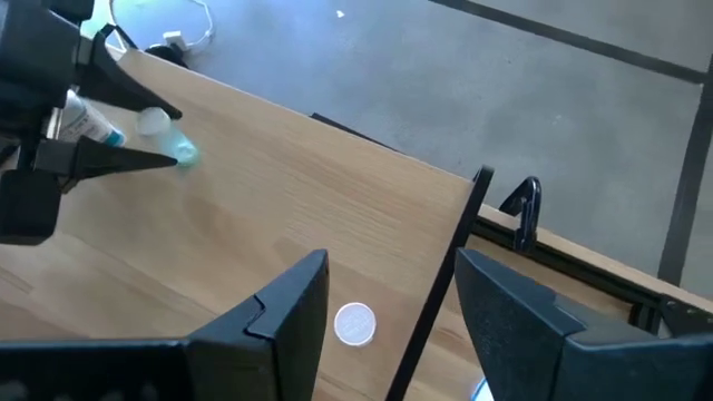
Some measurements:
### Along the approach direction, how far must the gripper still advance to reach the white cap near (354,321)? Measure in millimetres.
92 millimetres.

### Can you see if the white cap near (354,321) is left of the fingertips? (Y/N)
Y.

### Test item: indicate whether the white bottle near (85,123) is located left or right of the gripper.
Left.

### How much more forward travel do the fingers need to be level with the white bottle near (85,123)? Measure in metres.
0.213 metres.

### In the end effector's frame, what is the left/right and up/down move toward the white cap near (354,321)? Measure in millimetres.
16 millimetres left, then 97 millimetres down.

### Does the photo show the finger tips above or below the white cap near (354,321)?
Above.

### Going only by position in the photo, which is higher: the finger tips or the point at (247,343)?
The finger tips.

